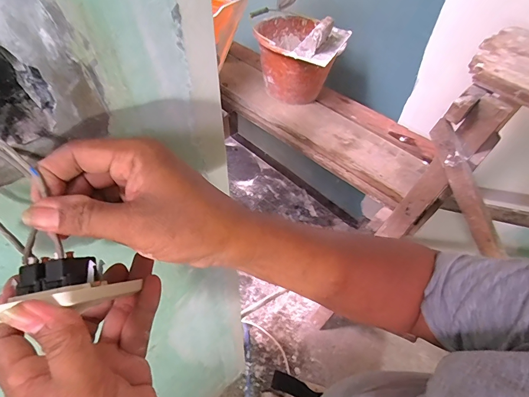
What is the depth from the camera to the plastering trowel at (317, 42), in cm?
98.4
